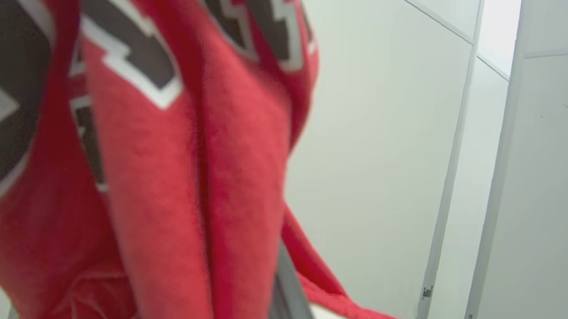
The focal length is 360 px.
Prompt: depth from camera for the point at [468, 13]
Round it. Say it as you would aloud.
Response: One hundred eleven centimetres.

Prompt: Please report the distance between the lens and the point at [460, 222]. Round it. Say it as you would aloud.
Response: One hundred nine centimetres.

Prompt: What's the camera depth reading for the point at [366, 112]? Round it. Say it as you would aloud.
Response: Ninety centimetres.

